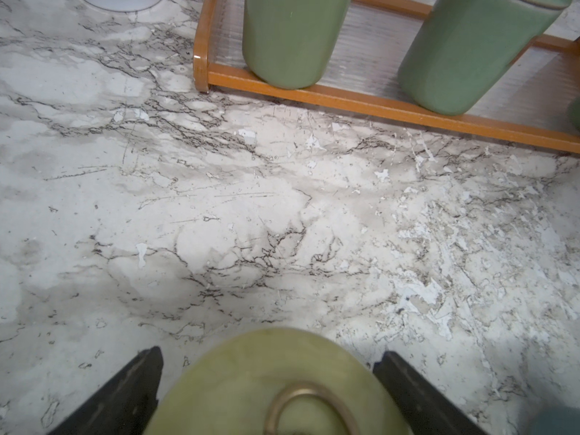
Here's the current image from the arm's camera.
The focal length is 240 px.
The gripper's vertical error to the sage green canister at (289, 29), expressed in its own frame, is 12 cm up.
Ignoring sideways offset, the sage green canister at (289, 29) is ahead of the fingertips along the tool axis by 14 cm.
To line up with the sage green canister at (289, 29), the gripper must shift right.
